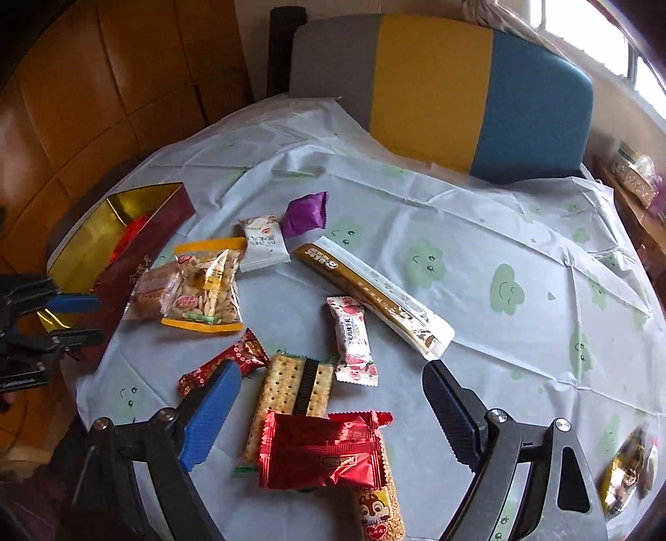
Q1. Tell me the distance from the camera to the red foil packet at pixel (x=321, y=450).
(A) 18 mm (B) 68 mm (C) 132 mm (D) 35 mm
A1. (C)

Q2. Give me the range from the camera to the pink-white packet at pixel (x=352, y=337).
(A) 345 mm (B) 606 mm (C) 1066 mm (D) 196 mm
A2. (D)

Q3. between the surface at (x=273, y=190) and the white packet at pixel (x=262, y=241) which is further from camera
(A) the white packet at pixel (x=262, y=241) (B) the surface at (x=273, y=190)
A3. (B)

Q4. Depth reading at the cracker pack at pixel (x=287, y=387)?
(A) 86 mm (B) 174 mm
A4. (B)

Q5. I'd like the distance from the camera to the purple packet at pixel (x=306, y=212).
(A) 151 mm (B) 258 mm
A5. (B)

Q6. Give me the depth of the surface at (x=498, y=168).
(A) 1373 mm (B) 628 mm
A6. (B)

